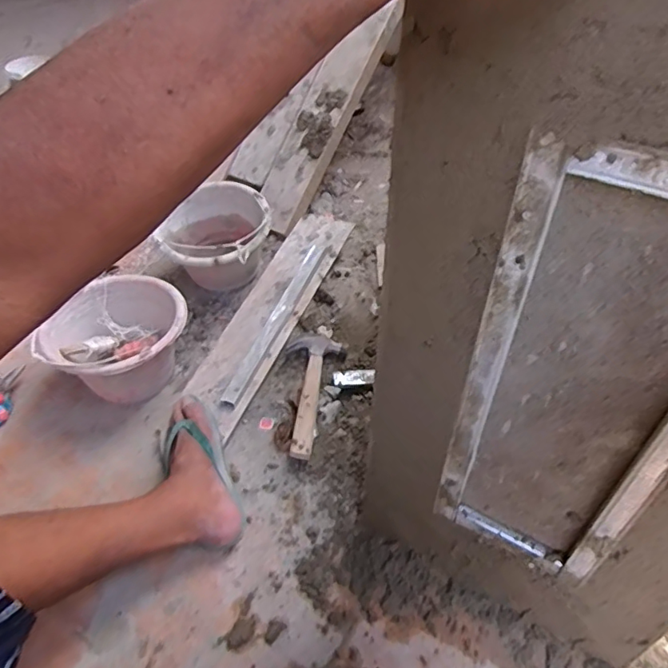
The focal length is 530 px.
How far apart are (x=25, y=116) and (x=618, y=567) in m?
0.690

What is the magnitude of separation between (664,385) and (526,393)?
12.3cm

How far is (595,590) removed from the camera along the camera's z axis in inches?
25.58

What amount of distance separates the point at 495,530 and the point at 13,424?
0.886 meters

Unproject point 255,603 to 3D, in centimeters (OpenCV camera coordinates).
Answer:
(-11.6, 39.6, 78.5)

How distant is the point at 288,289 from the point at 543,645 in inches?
30.29

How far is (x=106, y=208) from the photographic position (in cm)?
24.5

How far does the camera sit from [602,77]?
0.336m

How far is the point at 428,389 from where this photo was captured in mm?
601

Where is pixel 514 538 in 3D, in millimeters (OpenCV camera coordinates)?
(233, 263, 687)

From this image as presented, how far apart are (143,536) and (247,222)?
0.767m

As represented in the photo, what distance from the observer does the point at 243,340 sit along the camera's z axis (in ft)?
3.564

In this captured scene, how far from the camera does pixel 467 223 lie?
448 millimetres

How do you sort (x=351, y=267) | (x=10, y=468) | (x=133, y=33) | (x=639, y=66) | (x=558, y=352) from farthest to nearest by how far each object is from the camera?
(x=351, y=267) → (x=10, y=468) → (x=558, y=352) → (x=639, y=66) → (x=133, y=33)

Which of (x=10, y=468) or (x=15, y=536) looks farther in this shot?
(x=10, y=468)

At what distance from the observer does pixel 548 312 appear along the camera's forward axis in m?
0.473

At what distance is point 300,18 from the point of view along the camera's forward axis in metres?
0.230

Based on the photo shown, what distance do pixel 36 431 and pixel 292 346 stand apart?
20.09 inches

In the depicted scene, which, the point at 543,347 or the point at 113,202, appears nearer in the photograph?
the point at 113,202

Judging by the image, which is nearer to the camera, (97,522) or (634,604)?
(634,604)

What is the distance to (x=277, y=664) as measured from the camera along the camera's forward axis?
731mm

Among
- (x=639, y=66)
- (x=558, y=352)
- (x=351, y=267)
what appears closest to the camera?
(x=639, y=66)

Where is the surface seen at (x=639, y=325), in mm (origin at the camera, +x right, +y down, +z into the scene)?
(250, -7, 437)
